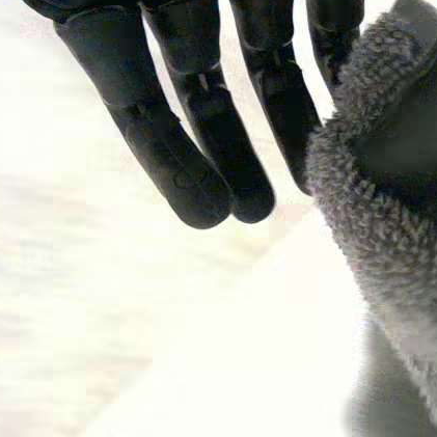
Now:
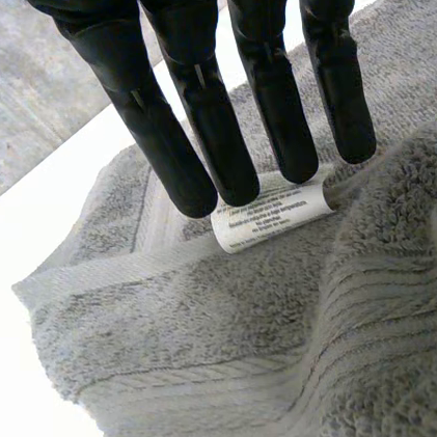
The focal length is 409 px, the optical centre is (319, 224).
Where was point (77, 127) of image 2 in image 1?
[274, 240]
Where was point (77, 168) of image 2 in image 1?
[292, 292]
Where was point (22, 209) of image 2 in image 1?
[241, 329]
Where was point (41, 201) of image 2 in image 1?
[260, 325]
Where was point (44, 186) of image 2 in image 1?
[257, 305]
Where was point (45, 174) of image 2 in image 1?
[254, 291]
